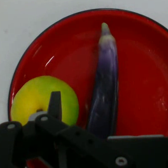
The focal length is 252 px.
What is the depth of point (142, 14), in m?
0.376
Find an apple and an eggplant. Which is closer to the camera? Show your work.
Apple: at (39, 101), depth ≈ 29.7 cm
Eggplant: at (105, 88), depth ≈ 33.1 cm
Comparison: 29.7 < 33.1
Closer to the camera: apple
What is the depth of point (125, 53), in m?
0.359
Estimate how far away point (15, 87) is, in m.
0.337
